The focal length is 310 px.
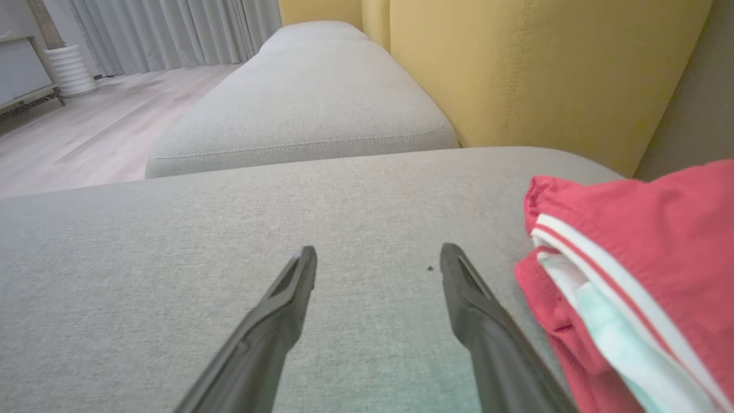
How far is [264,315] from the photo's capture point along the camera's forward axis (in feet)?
0.244

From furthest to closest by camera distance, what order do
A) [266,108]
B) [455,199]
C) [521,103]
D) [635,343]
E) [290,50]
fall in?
1. [290,50]
2. [266,108]
3. [521,103]
4. [455,199]
5. [635,343]

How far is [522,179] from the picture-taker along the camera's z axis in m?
0.300

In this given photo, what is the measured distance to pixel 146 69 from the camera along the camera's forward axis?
321.8 centimetres

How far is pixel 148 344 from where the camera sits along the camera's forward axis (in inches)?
6.28

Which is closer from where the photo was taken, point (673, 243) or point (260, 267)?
point (673, 243)

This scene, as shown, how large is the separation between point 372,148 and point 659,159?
18.92 inches

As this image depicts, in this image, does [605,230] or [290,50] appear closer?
[605,230]

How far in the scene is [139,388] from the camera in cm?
14.0

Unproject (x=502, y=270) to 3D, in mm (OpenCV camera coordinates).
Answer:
(88, 41, 195)

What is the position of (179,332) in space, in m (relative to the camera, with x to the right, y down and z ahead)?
(-0.103, 0.069, 0.164)

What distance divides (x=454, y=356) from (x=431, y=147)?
16.74 inches

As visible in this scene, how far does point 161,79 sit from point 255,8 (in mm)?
1092

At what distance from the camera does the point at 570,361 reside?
136 millimetres

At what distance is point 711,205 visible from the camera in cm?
12.7

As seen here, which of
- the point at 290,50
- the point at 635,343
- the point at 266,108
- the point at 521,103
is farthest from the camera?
the point at 290,50

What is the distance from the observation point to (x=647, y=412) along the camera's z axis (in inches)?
4.21

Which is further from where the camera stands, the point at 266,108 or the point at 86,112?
the point at 86,112

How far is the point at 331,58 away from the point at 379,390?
969mm

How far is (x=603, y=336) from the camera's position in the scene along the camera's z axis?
4.64 inches

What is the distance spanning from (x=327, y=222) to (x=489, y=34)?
1.373 ft

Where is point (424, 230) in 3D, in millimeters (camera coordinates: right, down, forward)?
(43, 18, 231)

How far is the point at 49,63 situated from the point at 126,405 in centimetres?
330.6
